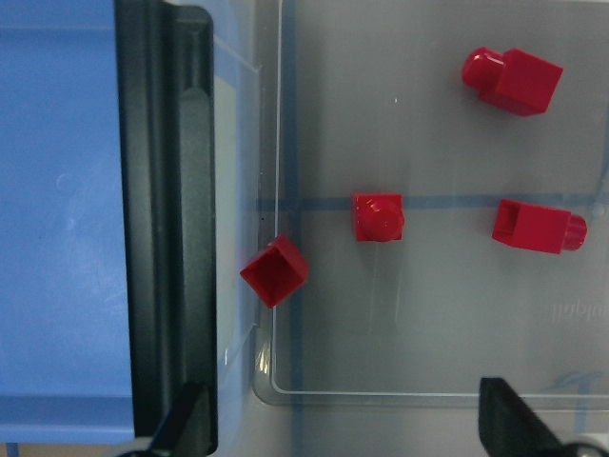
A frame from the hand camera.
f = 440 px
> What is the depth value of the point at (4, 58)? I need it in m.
0.321 metres
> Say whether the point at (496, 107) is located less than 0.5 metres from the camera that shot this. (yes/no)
Yes
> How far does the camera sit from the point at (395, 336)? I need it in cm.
35.3 centimetres
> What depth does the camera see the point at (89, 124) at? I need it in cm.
32.9 centimetres
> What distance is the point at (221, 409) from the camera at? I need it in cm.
18.8 centimetres
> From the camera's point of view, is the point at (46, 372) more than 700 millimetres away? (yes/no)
No
